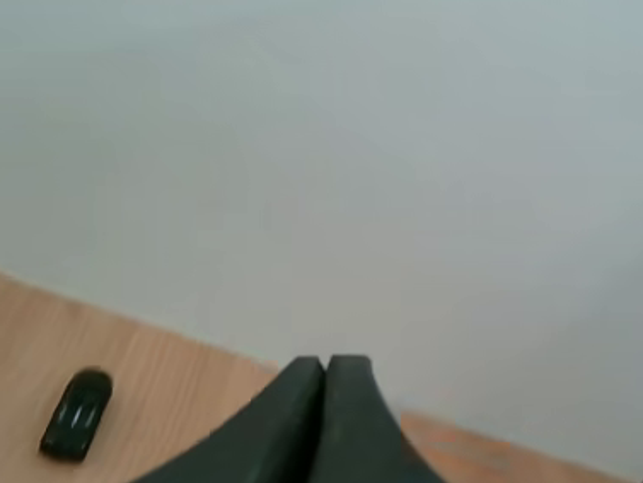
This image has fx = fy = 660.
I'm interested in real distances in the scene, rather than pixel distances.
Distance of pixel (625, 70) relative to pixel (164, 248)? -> I get 36.9 cm.
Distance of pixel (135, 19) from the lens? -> 45.3 cm.
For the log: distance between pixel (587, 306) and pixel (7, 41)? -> It's about 47.7 cm.
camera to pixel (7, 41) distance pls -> Pixel (7, 41) sits about 46.6 cm away.
